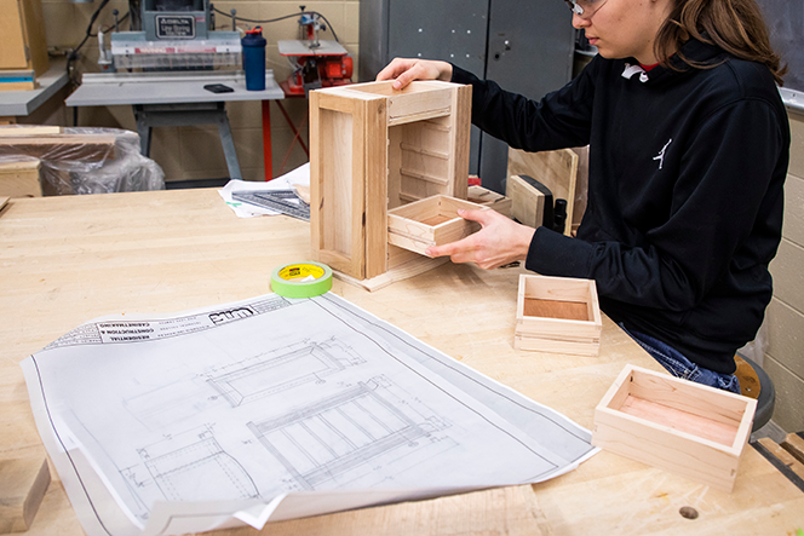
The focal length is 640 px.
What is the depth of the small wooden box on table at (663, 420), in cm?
76.5
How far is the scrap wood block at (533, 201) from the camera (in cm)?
144.7
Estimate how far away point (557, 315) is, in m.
0.995
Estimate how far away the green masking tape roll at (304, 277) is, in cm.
111.3
